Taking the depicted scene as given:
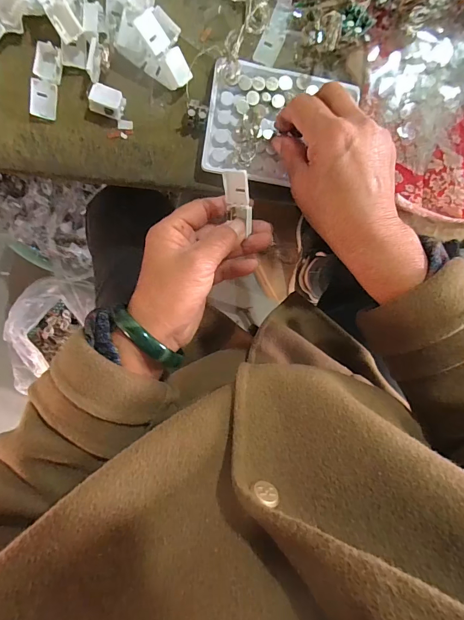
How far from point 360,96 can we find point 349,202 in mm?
132

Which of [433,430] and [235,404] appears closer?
[235,404]

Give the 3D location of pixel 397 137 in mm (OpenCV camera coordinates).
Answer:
(148, -154, 320)

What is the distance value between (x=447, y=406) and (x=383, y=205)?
15.5cm

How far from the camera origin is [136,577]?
0.539 feet

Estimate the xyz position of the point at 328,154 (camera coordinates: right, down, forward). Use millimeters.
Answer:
(66, -107, 247)

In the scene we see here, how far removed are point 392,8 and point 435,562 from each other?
385 mm

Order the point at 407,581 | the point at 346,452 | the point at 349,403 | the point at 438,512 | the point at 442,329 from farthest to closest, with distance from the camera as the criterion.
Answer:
the point at 442,329 → the point at 349,403 → the point at 346,452 → the point at 438,512 → the point at 407,581

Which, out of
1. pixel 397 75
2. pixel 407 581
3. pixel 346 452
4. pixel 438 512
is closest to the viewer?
pixel 407 581

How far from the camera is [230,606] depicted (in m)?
0.14

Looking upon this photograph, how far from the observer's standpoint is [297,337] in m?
0.41

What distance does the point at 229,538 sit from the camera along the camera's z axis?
0.17 meters

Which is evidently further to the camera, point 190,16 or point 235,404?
point 190,16

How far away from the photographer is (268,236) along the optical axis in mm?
292

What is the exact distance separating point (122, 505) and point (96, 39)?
0.34 meters

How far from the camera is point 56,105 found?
29.8cm

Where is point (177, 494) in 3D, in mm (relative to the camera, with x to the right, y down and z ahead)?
(-30, 101, 193)

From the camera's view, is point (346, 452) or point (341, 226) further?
point (341, 226)

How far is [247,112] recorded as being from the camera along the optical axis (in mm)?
303

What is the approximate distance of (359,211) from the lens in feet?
0.83

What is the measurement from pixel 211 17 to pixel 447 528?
1.294 feet

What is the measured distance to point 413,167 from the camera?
32.4 cm

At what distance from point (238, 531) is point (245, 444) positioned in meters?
0.05
